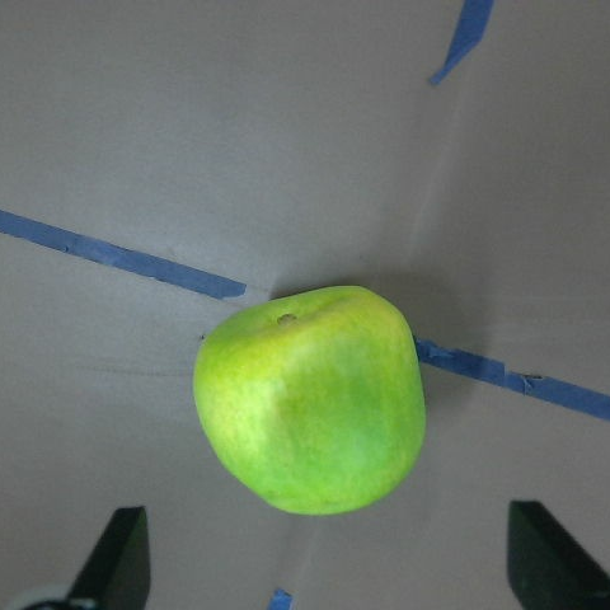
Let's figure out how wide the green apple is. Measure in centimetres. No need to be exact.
7 cm wide.
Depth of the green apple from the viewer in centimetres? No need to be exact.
The camera is 18 cm from the green apple.
